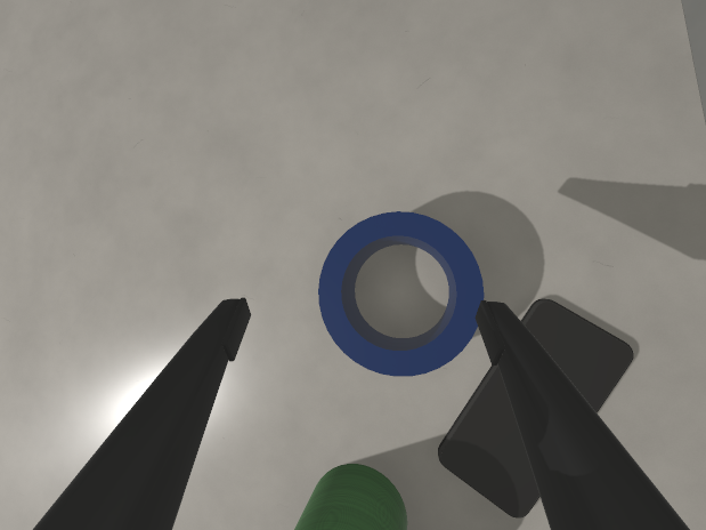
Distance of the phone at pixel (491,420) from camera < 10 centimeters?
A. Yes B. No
B
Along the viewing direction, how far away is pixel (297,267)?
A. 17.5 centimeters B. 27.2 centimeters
B
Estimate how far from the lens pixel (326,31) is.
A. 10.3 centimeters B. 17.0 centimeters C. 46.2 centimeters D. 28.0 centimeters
D
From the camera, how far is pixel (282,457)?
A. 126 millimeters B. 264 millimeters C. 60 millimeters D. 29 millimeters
B
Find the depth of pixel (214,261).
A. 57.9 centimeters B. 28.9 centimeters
B
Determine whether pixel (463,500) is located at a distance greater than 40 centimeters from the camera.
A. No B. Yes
A
